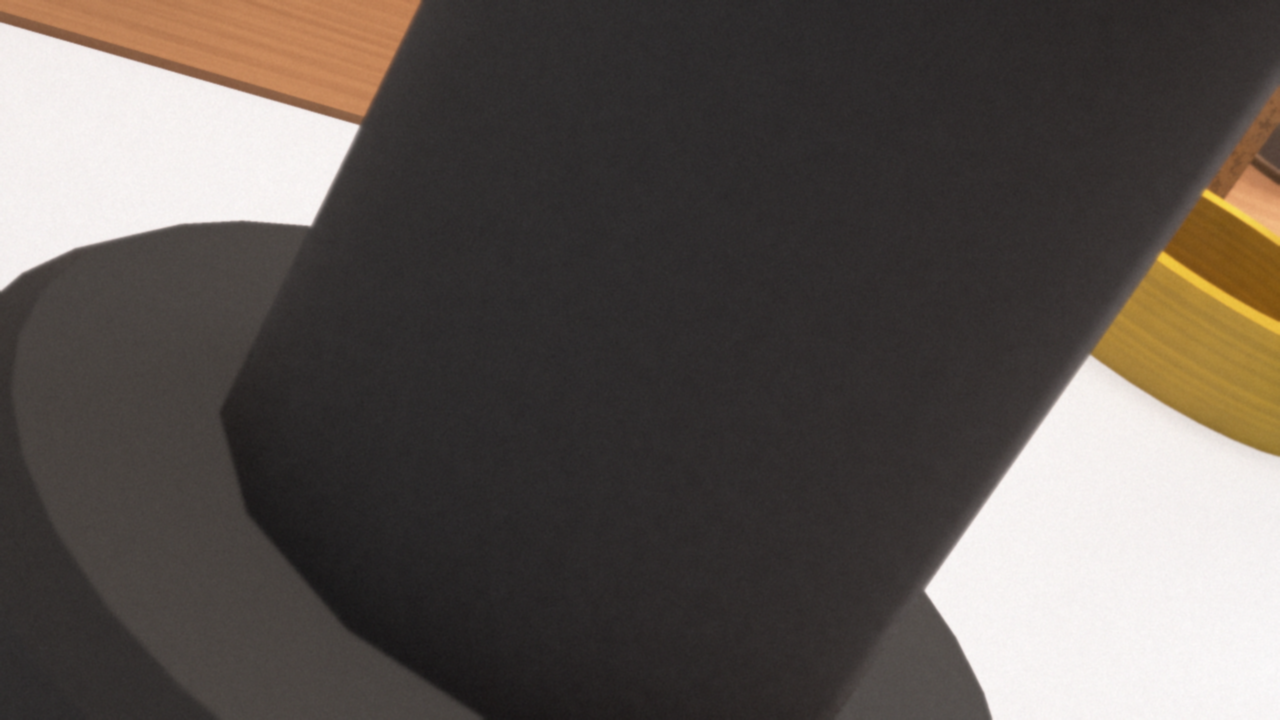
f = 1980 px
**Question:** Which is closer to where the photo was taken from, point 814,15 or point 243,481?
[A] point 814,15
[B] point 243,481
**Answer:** [A] point 814,15

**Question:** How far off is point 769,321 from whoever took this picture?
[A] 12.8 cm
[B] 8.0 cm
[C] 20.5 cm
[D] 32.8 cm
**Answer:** [A] 12.8 cm

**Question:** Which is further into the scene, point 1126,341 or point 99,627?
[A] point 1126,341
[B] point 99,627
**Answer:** [A] point 1126,341

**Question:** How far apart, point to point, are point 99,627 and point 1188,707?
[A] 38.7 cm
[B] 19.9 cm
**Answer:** [B] 19.9 cm

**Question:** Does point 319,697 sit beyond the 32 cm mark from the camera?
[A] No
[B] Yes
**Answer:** [A] No

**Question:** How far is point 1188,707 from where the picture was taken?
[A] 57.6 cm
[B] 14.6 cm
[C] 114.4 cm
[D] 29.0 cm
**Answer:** [D] 29.0 cm

